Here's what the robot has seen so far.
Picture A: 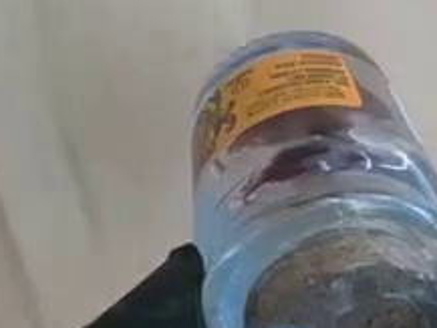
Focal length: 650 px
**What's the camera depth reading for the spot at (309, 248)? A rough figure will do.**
roughly 8 centimeters

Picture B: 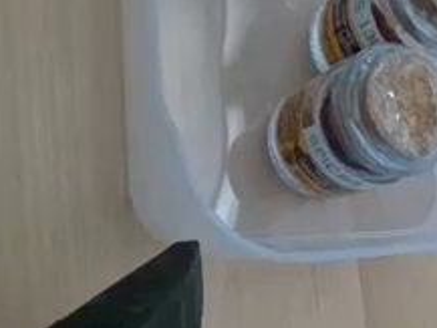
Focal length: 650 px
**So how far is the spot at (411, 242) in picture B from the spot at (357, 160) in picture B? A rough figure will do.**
roughly 7 centimeters

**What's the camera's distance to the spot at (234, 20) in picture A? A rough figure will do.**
roughly 21 centimeters

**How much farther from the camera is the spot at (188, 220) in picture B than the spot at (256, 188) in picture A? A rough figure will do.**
12 centimeters

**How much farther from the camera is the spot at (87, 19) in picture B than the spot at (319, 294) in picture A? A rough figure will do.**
14 centimeters

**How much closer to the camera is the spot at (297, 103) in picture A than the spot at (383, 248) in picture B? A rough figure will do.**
14 centimeters

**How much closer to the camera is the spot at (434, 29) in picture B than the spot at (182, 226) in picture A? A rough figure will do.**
3 centimeters

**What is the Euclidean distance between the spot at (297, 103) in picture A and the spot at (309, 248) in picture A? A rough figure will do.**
roughly 3 centimeters

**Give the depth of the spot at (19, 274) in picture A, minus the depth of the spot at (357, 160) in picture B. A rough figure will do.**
4 centimeters

